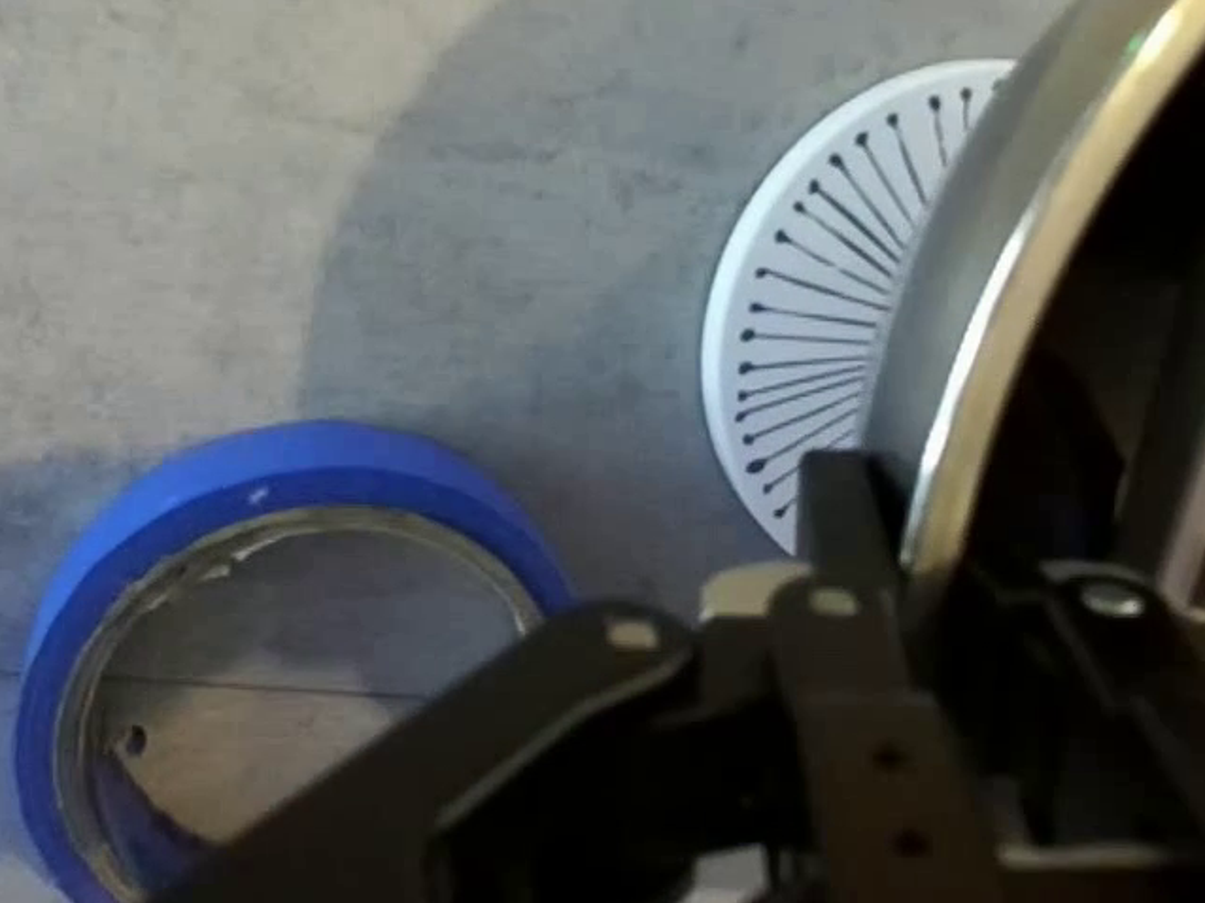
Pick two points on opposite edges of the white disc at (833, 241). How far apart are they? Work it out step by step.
Actual size ~ 8.2 cm
Opposite edges: (731, 488), (903, 75)
Size in the image = sqrt((903 - 731)**2 + (488 - 75)**2) = 447 px
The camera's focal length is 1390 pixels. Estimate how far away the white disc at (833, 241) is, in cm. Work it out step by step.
Distance = focal length * actual size / size in the image = 1390 * 8.2 / 447 = 25.5 cm
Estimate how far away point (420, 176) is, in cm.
23.5
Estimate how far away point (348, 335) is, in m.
0.240
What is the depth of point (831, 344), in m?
0.263
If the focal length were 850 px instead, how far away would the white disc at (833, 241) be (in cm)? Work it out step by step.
Distance = focal length * actual size / size in the image = 850 * 8.2 / 447 = 15.6 cm
